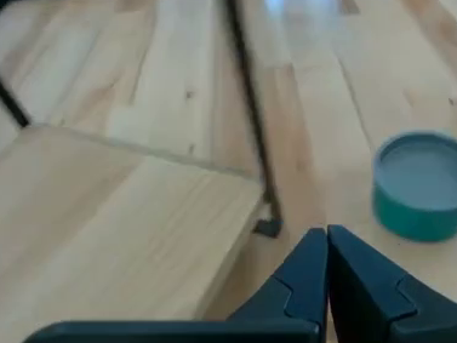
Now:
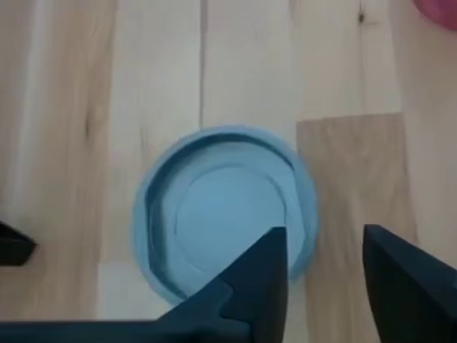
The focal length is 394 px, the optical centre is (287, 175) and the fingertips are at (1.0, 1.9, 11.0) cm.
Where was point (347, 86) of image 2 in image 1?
out of view
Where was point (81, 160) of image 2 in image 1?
[300, 181]
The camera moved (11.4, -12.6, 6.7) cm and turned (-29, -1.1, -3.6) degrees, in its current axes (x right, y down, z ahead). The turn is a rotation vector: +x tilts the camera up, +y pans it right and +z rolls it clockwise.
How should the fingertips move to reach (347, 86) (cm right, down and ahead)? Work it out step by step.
Match in image 1: out of view, so can't triangulate
Depth by eye ≈ 17.8 cm
Right of the camera = (x - centre x) * depth / focal length = (347 - 287) * 17.8 / 394 = 2.7 cm
Down from the camera = (y - centre y) * depth / focal length = (86 - 175) * 17.8 / 394 = -4.0 cm
From the fingertips = (right, down, depth) - fingertips = (2.7, -4.0, 17.8) - (1.0, 1.9, 11.0) = (1.7, -5.9, 6.8) cm
Between the fingers? no
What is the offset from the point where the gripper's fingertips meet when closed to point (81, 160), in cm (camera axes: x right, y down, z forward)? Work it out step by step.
Match in image 1: (300, 181)
Lens distortion: small
Without the rotation = (300, 181) rotated by (29, 1.1, 3.6) degrees = (316, -34)
Shift in x = 316 - 81 = 235 px
Pixels from centre = 316 - 287 = 29 px
Depth = (focal length * move right - pixels from centre * move ahead) / shift = (394 * 11.4 - 29 * 6.7) / 235 = (4491.6 - 194.3) / 235 = 4297.3 / 235 = 18.3 cm
Right of the camera = (x - centre x) * depth / focal length = (81 - 287) * 18.3 / 394 = -9.6 cm
Down from the camera = (y - centre y) * depth / focal length = (160 - 175) * 18.3 / 394 = -0.7 cm
From the fingertips = (right, down, depth) - fingertips = (-9.6, -0.7, 18.3) - (1.0, 1.9, 11.0) = (-10.6, -2.6, 7.3) cm
Between the fingers? no
